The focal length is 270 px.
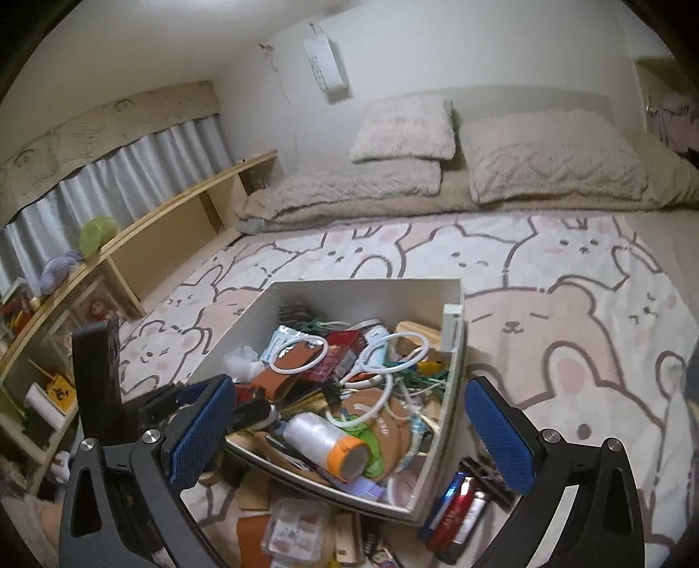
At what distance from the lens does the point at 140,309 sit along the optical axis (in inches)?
27.70

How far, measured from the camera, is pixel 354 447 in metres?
0.206

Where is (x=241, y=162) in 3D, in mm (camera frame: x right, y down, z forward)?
(-524, -656, 1086)

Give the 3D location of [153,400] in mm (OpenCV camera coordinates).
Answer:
(-180, 90, 184)

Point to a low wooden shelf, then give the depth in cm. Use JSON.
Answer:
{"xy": [175, 227], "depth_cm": 104.0}

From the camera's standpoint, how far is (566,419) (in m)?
0.217

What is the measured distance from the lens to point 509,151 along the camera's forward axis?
0.635 meters

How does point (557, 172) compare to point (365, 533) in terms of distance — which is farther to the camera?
point (557, 172)

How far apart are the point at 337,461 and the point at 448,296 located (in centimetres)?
23.2

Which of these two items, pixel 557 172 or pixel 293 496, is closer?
pixel 293 496

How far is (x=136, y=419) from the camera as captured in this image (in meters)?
0.154

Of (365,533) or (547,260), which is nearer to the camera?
(365,533)

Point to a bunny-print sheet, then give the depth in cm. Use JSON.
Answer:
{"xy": [546, 271], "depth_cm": 42.2}

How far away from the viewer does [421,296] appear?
1.131 ft

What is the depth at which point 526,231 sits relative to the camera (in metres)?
0.546

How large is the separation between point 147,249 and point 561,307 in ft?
4.519

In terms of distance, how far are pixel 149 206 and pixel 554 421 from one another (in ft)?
4.862

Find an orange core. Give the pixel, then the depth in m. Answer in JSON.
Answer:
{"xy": [328, 441], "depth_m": 0.217}

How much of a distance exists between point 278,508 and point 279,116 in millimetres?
1533

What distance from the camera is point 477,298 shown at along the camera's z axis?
44.1 centimetres
